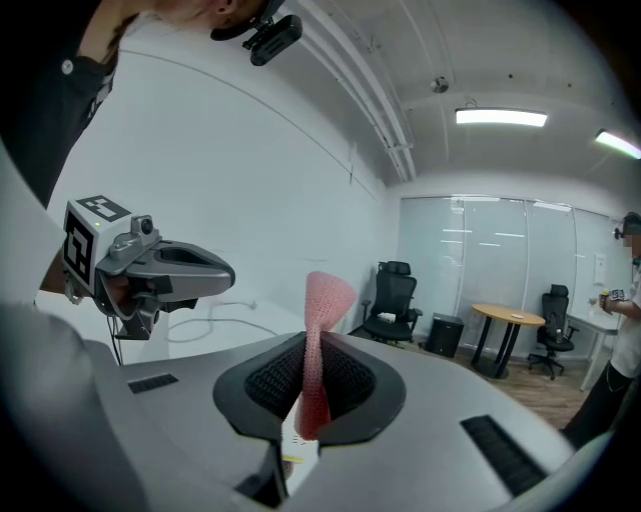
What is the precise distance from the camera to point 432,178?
7.345ft

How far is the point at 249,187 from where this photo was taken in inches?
33.47

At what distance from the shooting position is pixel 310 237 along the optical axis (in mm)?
1307

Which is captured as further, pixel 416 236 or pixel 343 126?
pixel 416 236

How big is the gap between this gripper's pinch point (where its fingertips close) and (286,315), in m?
0.77

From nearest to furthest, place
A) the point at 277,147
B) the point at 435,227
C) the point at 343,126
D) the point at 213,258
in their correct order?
1. the point at 213,258
2. the point at 277,147
3. the point at 343,126
4. the point at 435,227

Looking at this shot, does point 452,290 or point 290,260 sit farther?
point 452,290

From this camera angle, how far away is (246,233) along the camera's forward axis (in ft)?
2.87

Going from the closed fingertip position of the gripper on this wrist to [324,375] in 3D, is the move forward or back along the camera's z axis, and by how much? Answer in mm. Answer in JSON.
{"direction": "back", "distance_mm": 23}

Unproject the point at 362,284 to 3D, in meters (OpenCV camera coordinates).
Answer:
(0.632, 0.386, 2.219)

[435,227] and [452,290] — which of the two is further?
[435,227]

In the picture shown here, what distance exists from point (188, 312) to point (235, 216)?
0.57 meters

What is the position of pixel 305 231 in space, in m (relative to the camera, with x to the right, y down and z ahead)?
(-0.117, -0.230, 1.254)

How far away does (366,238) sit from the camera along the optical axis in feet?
7.14

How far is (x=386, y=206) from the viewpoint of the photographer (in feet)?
9.21

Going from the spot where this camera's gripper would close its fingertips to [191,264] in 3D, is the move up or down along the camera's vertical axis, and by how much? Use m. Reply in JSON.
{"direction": "up", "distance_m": 0.048}

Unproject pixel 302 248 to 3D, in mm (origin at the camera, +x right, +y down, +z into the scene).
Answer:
(-141, -86, 1248)

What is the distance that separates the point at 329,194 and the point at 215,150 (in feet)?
3.43

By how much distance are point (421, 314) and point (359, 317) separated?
1.09 m

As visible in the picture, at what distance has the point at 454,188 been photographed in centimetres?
199.6

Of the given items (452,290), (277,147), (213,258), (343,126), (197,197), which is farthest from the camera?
(452,290)

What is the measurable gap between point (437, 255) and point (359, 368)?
2911mm

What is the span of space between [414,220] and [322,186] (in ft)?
6.70

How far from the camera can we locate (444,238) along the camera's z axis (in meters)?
2.14

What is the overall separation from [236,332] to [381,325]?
1.62 m

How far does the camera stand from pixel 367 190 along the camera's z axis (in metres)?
2.10

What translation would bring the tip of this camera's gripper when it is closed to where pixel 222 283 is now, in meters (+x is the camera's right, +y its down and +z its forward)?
(-0.086, -0.029, 0.024)
